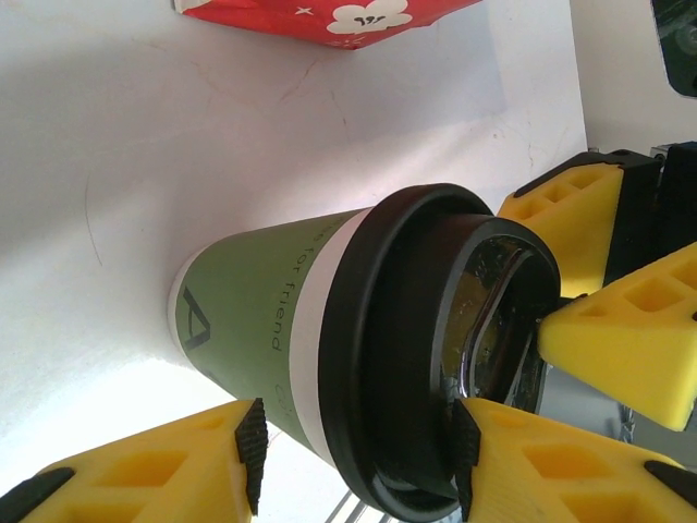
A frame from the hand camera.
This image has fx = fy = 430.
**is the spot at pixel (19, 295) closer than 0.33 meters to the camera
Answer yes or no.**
Yes

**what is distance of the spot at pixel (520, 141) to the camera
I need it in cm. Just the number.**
41.7

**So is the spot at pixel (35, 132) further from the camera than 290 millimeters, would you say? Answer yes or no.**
No

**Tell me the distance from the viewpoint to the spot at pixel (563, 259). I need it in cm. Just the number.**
16.5

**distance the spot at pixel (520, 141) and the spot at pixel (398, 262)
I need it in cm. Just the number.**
37.7

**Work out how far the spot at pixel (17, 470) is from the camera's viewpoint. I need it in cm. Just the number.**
13.9

